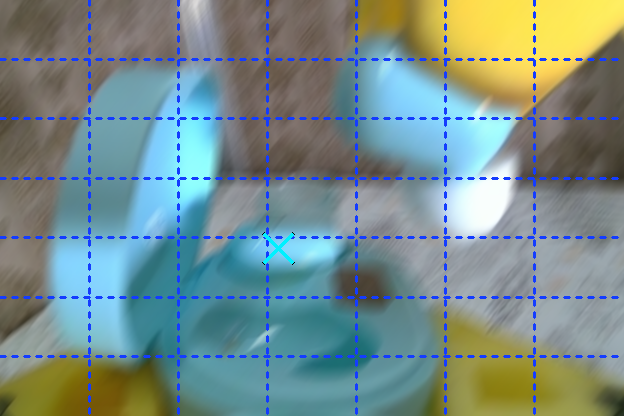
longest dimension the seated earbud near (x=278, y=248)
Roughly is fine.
2 cm.

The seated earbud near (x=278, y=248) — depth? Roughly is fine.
9 cm.

